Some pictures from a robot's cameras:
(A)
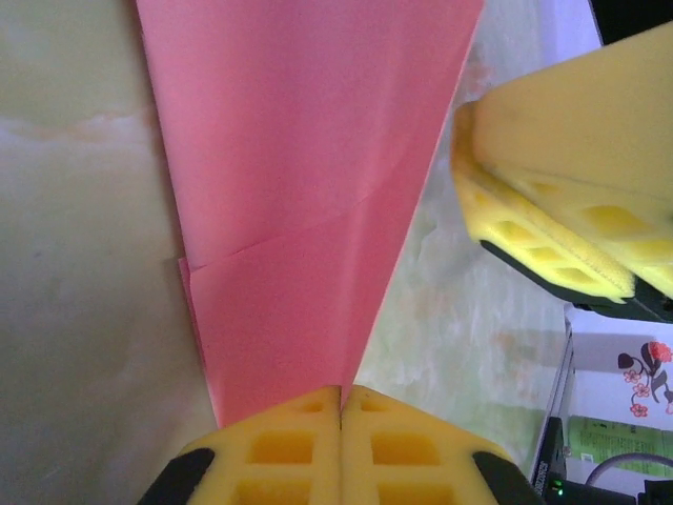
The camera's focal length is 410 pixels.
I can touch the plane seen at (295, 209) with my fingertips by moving 1.1cm to the left, 3.4cm up and 2.0cm forward.
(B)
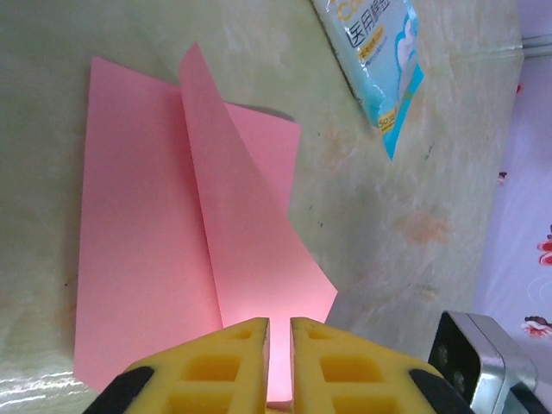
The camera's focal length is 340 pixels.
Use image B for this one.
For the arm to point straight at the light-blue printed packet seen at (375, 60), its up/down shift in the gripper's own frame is 5.2cm up.
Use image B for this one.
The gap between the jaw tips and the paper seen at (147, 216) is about 6.0cm.
